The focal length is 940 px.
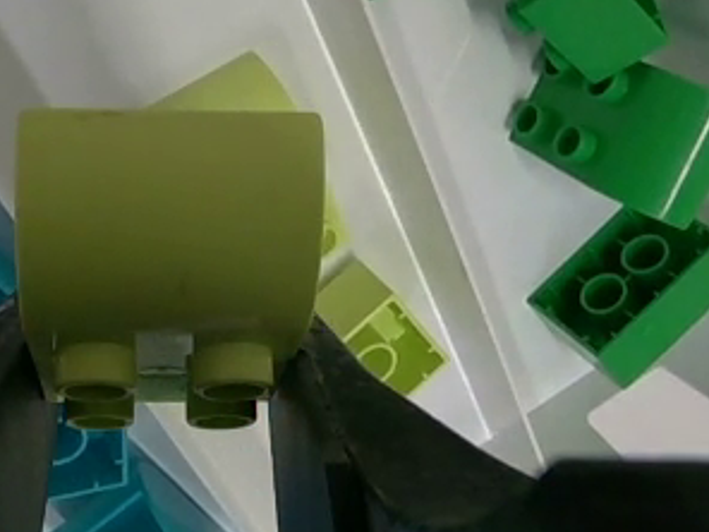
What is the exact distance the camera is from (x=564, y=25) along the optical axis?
214mm

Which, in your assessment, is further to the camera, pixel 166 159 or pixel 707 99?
pixel 707 99

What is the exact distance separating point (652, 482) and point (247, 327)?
72 mm

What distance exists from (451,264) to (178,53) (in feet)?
0.319

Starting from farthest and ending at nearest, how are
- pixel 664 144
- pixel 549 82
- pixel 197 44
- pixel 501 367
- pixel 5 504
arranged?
pixel 501 367, pixel 549 82, pixel 664 144, pixel 197 44, pixel 5 504

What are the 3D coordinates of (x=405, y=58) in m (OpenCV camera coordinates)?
(0.012, -0.051, 0.232)

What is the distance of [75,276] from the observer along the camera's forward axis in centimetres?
9.9

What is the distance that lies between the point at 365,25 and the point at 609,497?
0.188 m

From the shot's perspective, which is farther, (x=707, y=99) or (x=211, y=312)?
(x=707, y=99)

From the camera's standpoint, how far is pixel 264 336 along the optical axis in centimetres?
10.7

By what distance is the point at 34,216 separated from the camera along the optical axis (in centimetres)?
9.7

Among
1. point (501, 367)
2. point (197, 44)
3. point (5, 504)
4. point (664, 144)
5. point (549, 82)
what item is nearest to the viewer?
point (5, 504)

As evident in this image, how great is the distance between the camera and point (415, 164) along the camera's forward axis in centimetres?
23.9

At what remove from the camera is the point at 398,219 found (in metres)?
0.253

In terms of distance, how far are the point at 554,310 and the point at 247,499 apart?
105 millimetres

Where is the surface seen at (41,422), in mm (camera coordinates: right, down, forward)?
(-41, 21, 121)

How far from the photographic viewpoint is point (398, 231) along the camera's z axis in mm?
256

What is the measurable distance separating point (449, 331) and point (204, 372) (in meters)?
0.179

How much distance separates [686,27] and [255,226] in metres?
0.172

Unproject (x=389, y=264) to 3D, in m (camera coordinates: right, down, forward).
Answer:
(0.009, -0.001, 0.259)

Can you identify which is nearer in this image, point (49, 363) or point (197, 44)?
point (49, 363)

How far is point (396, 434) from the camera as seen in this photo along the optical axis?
90mm

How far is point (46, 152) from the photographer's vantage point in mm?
98
